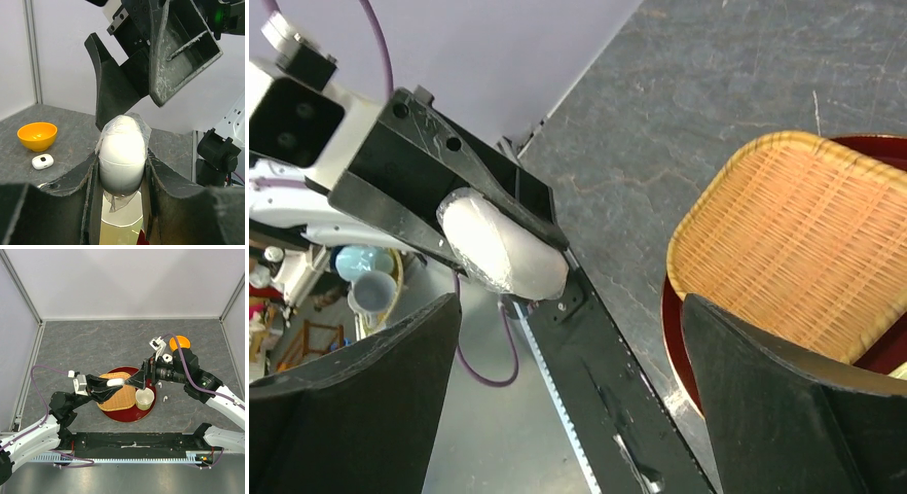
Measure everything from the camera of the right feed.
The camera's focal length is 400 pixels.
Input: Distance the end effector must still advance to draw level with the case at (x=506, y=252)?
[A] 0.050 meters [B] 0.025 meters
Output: [B] 0.025 meters
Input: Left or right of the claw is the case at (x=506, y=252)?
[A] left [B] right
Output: [A] left
